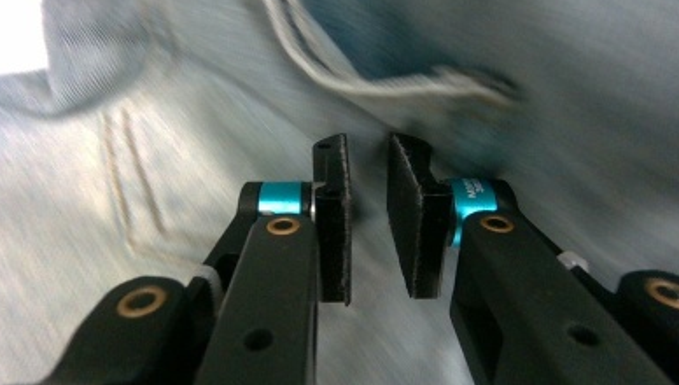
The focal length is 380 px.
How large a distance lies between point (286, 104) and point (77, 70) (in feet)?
0.27

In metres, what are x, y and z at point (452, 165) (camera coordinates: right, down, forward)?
(0.035, -0.008, 0.117)

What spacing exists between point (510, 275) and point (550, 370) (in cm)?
1.7

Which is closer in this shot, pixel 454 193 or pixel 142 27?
pixel 454 193

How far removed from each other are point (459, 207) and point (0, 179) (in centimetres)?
17.0

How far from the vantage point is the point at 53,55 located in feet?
0.46

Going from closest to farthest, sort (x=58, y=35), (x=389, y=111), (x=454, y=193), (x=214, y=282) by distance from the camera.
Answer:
(x=214, y=282), (x=454, y=193), (x=389, y=111), (x=58, y=35)

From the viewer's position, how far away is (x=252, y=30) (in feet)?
0.41

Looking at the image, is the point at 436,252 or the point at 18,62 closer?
the point at 436,252

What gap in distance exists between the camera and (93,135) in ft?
0.48

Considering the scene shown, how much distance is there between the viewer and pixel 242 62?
13.2 cm

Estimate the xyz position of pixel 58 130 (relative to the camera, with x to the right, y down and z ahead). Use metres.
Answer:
(-0.110, -0.024, 0.147)

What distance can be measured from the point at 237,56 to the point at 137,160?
54mm

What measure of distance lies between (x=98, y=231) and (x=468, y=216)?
132 millimetres

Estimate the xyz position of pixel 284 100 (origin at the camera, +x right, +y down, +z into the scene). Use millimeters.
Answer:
(-19, -32, 131)

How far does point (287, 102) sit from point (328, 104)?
0.02 m

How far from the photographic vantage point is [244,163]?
0.452 feet

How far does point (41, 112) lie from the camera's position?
0.15 meters

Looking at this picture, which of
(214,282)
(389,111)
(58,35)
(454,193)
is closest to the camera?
(214,282)

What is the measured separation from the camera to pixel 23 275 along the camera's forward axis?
0.444 feet

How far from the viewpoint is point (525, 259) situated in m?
0.07

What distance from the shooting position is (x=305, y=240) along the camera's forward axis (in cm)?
6.9

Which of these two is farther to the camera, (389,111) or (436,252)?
(389,111)
